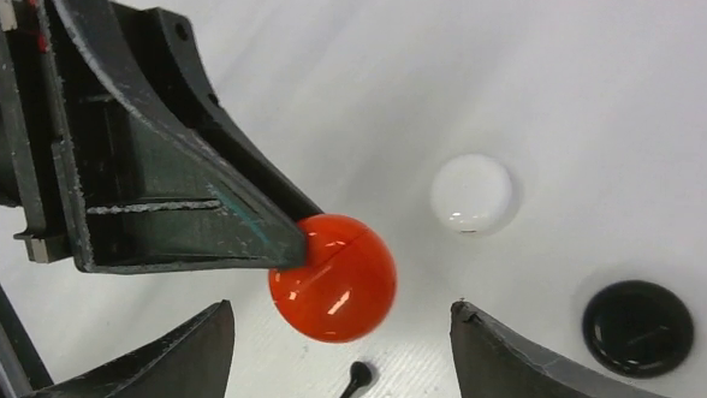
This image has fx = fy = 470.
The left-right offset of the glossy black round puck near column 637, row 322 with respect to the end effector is 143 millimeters right.
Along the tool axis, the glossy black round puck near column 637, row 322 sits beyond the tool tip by 36 millimeters.
